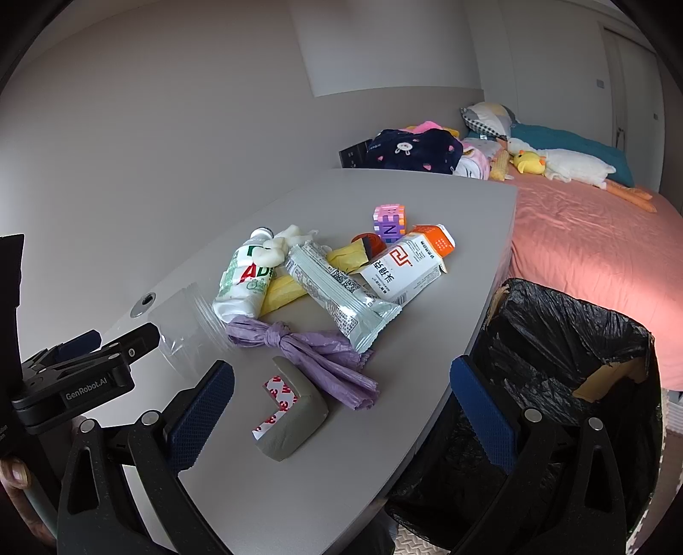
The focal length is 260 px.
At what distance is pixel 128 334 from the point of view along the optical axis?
0.407ft

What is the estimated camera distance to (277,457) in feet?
0.495

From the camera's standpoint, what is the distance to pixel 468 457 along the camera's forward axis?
0.841 feet

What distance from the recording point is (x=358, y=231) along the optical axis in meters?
0.383

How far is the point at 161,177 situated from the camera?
36.4 centimetres

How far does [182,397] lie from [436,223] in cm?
36.7

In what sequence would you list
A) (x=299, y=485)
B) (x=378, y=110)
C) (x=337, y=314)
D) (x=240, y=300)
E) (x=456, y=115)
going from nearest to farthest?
(x=299, y=485) < (x=337, y=314) < (x=240, y=300) < (x=378, y=110) < (x=456, y=115)

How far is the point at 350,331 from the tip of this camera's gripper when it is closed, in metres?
0.072

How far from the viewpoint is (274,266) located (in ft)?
0.880

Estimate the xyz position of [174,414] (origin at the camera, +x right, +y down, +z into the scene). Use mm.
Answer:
(-53, 40, 64)

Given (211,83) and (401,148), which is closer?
(211,83)

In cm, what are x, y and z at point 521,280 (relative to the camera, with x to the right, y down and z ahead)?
(28.0, -1.1, 34.0)

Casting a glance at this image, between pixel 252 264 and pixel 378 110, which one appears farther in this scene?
pixel 378 110

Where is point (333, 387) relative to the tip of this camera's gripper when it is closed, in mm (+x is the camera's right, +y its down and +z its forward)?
(-7, 34, 46)

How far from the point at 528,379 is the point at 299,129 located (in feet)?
2.454

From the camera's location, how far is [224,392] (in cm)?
9.3

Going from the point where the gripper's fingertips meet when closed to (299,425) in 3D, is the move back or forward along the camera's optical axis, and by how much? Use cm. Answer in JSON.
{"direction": "forward", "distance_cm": 3.3}

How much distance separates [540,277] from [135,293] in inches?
44.16

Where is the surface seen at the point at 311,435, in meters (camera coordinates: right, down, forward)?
(-0.023, 0.111, 0.175)

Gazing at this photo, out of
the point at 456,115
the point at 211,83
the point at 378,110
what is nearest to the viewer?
the point at 211,83

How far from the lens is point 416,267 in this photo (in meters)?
0.250

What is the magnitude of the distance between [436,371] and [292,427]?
119 mm

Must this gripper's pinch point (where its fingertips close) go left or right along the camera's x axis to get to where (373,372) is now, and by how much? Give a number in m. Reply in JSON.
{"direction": "right", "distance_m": 0.025}

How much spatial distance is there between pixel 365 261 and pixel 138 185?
41.9 cm

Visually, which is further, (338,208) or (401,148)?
(401,148)

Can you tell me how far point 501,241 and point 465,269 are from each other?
0.085m

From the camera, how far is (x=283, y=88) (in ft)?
1.581
